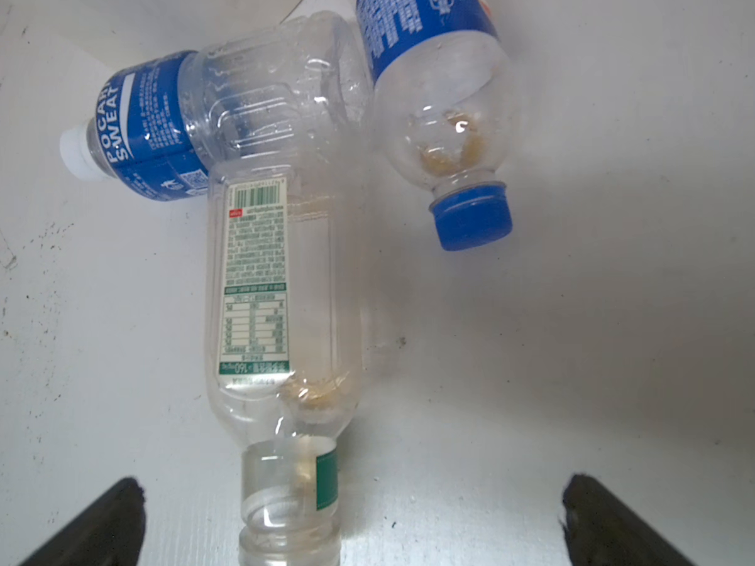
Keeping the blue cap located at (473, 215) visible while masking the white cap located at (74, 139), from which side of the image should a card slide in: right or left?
left
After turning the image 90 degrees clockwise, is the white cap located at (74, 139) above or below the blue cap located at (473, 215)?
above
